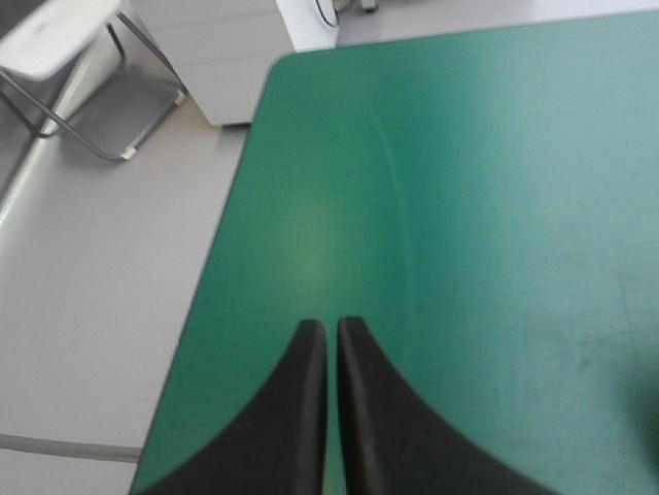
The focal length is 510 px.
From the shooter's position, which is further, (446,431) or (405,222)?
(405,222)

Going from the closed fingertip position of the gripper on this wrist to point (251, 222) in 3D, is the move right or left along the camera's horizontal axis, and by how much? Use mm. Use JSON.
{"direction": "left", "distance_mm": 66}

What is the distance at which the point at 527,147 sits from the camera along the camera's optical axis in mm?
440

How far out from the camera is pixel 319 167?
46.9cm

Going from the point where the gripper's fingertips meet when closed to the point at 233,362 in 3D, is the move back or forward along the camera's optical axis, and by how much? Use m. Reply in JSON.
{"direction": "forward", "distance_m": 0.252}

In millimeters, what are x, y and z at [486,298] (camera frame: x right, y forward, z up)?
(119, 379, -57)

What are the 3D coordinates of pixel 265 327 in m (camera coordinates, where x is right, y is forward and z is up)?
(-0.046, 0.386, -0.080)

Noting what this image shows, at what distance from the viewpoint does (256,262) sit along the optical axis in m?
0.418

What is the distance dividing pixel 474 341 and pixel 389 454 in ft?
1.045

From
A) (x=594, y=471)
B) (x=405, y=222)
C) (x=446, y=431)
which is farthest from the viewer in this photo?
(x=405, y=222)

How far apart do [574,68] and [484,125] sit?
0.101 metres

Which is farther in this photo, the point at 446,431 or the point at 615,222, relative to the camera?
the point at 615,222

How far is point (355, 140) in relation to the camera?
1.585ft

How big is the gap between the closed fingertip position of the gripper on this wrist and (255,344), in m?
0.270

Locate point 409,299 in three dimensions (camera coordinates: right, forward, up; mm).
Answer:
(64, 392, -60)

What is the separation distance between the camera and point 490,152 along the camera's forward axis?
44.7 centimetres

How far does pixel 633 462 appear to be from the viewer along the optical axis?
30.8 centimetres

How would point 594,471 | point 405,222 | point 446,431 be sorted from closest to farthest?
point 446,431
point 594,471
point 405,222

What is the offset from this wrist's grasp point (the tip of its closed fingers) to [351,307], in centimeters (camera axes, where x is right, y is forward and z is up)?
(1.9, 27.7, -3.5)

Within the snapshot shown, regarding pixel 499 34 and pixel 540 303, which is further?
pixel 499 34

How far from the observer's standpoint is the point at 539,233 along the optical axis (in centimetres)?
39.6

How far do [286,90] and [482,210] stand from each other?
0.243 m

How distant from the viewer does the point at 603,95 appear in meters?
0.449

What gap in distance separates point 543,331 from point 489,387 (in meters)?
0.055

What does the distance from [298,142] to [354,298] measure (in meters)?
0.170

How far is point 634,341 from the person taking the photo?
341 mm

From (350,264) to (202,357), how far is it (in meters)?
0.135
